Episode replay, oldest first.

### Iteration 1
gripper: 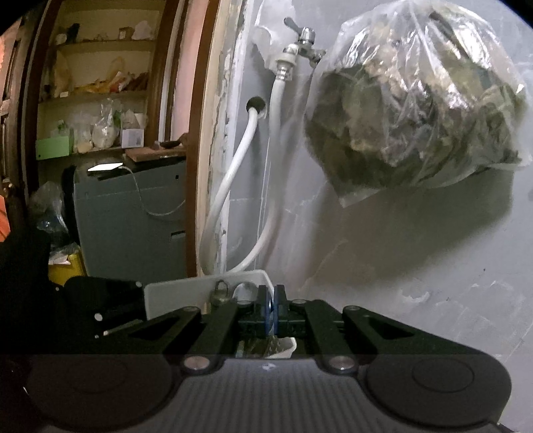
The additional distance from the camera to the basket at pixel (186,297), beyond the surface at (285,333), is 120 mm.
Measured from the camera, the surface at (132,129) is 1332 mm away.

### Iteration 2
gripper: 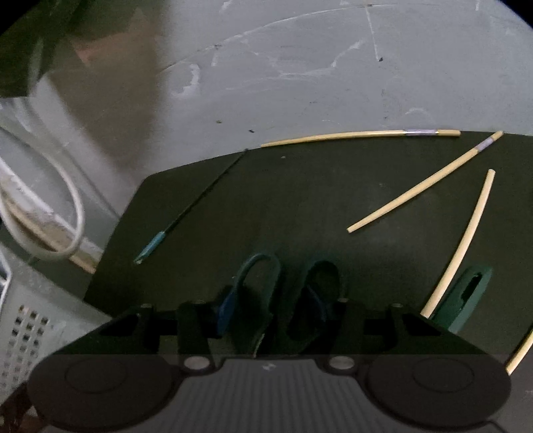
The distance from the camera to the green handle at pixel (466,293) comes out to 120 mm.
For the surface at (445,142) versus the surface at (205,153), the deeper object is the surface at (205,153).
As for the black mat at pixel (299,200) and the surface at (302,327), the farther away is the black mat at pixel (299,200).
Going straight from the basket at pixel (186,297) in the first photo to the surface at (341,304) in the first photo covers 332 mm.
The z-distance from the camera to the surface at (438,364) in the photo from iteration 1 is 45 mm.
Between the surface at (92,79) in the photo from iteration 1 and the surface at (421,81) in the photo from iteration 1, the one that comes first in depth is the surface at (421,81) in the photo from iteration 1.
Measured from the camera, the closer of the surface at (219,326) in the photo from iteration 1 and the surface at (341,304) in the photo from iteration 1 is the surface at (219,326) in the photo from iteration 1.
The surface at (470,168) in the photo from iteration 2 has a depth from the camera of 173 mm.
